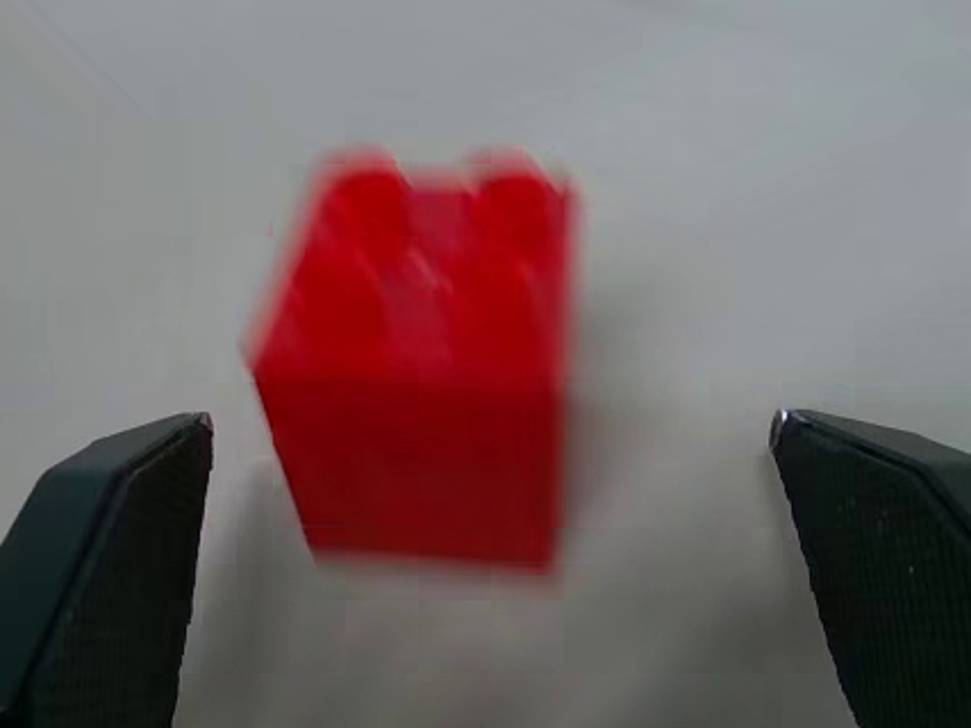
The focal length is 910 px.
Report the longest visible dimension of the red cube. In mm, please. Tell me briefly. I make the red cube about 44 mm.
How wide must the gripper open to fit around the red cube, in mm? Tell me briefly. Close to 31 mm.
